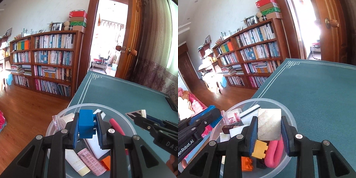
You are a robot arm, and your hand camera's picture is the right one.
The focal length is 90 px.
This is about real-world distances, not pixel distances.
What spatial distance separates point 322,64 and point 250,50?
1188 millimetres

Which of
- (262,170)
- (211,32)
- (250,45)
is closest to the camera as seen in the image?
(262,170)

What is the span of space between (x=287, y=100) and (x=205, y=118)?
0.223 metres

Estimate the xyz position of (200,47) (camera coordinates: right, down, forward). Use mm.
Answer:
(-1998, -1305, 2074)

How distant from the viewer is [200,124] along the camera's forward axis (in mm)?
95

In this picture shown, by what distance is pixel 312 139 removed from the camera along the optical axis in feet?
0.519

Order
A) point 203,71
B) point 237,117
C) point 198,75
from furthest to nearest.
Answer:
point 198,75 → point 203,71 → point 237,117

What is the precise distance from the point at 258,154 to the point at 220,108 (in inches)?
67.56

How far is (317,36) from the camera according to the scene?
224.5cm

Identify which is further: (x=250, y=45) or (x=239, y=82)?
(x=239, y=82)

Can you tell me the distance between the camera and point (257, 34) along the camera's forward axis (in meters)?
1.116

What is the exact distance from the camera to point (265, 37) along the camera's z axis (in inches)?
42.65

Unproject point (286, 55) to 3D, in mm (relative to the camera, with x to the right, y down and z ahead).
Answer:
(247, -438, 1134)

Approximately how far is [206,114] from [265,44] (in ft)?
3.986

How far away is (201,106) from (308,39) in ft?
10.336

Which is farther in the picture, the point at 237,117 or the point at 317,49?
the point at 317,49

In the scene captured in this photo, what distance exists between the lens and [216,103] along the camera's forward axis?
5.893 ft

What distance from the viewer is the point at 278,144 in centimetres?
15.3

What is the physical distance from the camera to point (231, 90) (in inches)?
79.51

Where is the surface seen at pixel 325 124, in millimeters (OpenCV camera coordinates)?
(135, 81, 173)

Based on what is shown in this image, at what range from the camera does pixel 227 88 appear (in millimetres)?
2206

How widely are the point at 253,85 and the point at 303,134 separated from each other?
5.433ft
